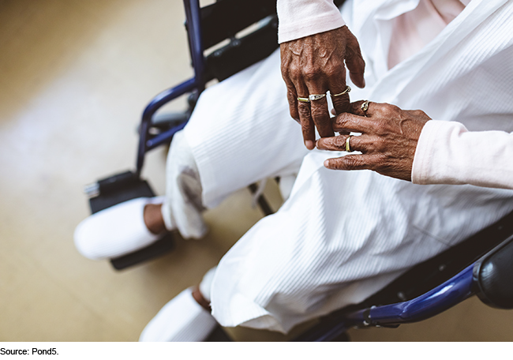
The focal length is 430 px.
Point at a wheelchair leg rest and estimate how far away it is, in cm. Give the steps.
Pixel: (122, 194)
Endpoints: (112, 176), (147, 260)
Size in the image = sqrt((147 - 112)^2 + (260 - 176)^2) = 91 px
Physical size ≈ 19.0 cm
Distance = focal length * physical size / size in the image = 430 * 19.0 / 91 = 89.8 cm
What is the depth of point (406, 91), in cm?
56.9
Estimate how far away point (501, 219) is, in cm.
57.0
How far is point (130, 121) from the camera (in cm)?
100.7
